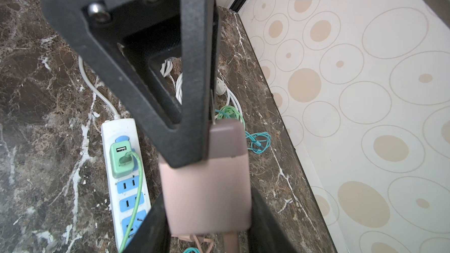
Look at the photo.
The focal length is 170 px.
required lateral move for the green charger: left
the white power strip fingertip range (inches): 8.7
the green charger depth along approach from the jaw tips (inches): 4.9
